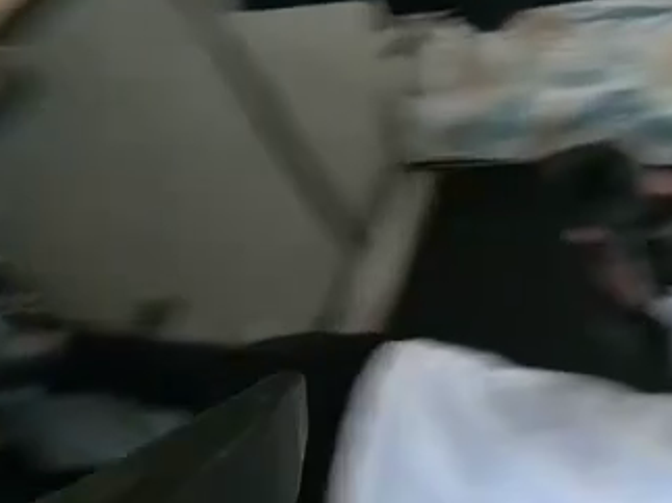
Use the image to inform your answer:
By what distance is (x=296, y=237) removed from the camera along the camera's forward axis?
1976 mm

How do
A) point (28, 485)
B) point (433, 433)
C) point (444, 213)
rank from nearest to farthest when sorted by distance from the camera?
1. point (433, 433)
2. point (28, 485)
3. point (444, 213)

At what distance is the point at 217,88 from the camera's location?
172.1 cm

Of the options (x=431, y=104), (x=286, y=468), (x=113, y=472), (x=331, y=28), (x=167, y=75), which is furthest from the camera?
(x=431, y=104)

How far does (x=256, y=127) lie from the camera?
184.0cm

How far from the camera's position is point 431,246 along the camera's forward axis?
232.7 centimetres

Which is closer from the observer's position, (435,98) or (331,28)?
(331,28)

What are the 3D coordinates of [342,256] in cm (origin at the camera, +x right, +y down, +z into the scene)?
(2.8, 1.8, 216.3)

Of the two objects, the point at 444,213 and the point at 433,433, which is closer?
the point at 433,433

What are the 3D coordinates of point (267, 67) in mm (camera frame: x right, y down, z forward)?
(-169, -481, 1860)

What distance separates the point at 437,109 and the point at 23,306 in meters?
1.80

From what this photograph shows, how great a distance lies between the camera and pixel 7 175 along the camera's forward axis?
133.2 centimetres

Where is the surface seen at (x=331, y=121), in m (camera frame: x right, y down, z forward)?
(-0.003, -0.391, 2.102)

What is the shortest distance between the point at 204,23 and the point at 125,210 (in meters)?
0.49

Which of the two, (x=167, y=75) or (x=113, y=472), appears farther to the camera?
(x=167, y=75)

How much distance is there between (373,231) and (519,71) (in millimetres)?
888

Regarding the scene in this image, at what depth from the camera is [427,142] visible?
271.5cm

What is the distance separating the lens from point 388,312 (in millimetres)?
2226

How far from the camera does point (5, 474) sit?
115.4 cm

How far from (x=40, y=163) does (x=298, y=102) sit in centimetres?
78.0

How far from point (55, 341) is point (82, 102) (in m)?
0.49

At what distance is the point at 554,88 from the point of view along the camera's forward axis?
7.896 feet

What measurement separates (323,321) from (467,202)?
2.278 feet
